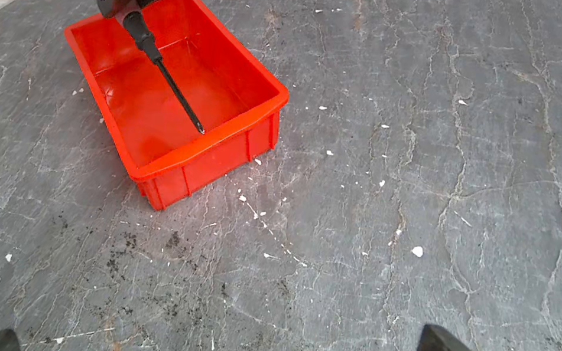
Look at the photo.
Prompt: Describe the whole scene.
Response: A red plastic bin sits on a grey, marble-like surface with pale veins, and a dark screwdriver extends over it. Small white chips and dark specks are scattered across the surface. Parts of dark objects show at the bottom edge of the photo.

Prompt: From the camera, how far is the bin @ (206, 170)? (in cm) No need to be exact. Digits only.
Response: 31

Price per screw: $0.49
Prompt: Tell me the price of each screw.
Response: $0.49

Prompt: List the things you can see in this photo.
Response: A red plastic bin, a dark screwdriver, small white chips and dark specks on a grey veined surface, and parts of dark objects at the bottom edge are in view.

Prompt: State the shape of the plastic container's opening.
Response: The container's opening is rectangular.

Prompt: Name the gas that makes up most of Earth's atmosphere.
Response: Nitrogen

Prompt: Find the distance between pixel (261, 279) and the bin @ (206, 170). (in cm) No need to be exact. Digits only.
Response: 9

